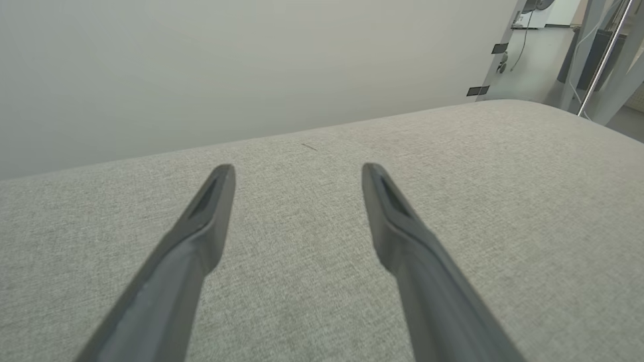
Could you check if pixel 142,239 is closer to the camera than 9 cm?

No.

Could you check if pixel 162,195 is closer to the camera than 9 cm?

No.

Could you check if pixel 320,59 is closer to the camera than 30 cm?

No.

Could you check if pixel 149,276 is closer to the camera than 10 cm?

Yes.

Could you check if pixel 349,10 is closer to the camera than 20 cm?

No.

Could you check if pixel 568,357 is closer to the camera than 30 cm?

Yes.

